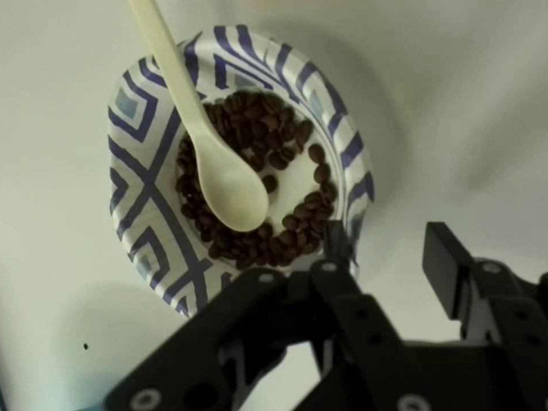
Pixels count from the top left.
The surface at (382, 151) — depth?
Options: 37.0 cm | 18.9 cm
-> 18.9 cm
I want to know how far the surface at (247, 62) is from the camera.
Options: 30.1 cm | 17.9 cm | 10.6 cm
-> 17.9 cm
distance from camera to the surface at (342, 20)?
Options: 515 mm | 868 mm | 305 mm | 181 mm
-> 181 mm
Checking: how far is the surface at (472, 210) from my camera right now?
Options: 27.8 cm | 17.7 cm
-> 17.7 cm
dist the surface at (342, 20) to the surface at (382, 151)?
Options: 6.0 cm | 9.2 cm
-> 6.0 cm
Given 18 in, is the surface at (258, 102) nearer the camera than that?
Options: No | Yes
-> Yes
